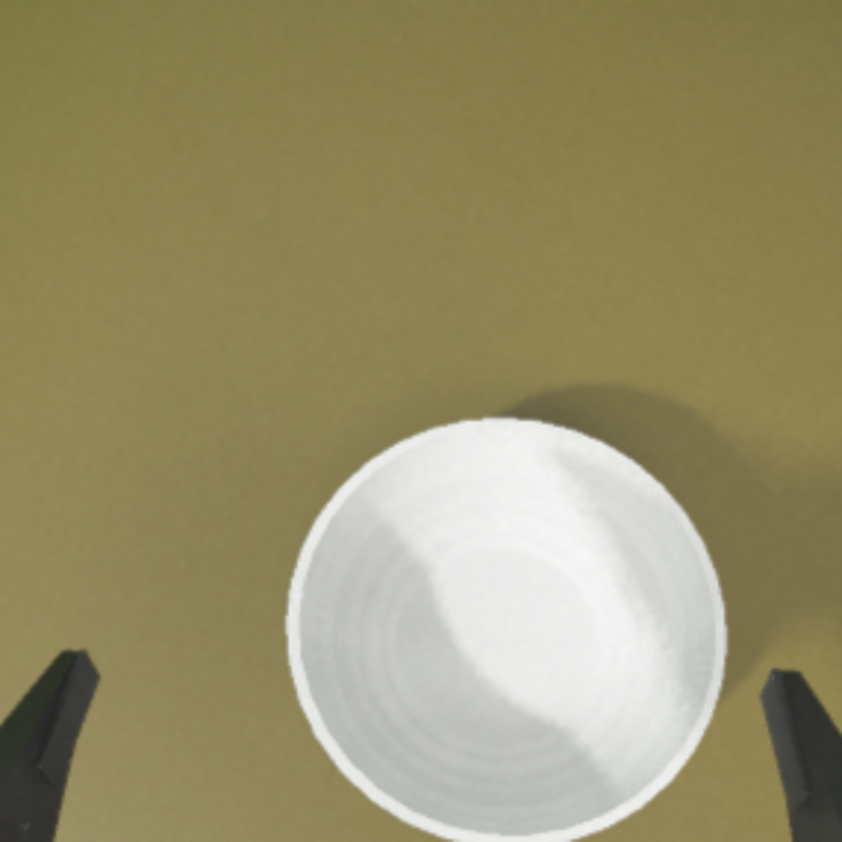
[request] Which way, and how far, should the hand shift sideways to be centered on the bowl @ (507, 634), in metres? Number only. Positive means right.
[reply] 0.013
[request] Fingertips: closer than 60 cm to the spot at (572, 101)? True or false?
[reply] true
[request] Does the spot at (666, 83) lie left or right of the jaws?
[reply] right
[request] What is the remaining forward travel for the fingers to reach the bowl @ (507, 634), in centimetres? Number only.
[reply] 8.5
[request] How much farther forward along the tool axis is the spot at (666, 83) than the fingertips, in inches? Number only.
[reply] 13.4
